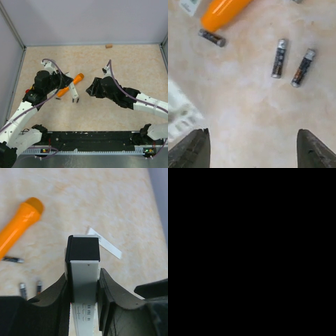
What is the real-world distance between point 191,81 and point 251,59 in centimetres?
10.5

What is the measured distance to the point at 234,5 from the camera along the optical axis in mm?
372

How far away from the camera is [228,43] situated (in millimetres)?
407

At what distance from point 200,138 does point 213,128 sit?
0.300 metres

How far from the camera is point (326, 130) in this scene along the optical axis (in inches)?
12.86

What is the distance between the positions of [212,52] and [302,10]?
0.137 m

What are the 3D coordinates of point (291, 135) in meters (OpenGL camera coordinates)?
(0.043, -0.056, -0.352)

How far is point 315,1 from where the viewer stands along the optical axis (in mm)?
336

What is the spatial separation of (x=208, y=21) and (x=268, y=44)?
0.260ft

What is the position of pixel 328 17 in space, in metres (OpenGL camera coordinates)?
(0.077, 0.067, -0.327)

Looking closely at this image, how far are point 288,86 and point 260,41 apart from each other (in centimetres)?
6.5

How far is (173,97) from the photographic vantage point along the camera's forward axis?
0.686 ft

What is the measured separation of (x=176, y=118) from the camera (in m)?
0.214

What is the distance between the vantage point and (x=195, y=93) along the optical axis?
442mm

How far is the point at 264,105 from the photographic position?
1.223 ft

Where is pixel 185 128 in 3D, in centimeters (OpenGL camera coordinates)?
(-4.4, -2.9, -21.7)

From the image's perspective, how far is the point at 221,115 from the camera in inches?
16.28

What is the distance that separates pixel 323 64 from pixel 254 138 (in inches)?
4.74
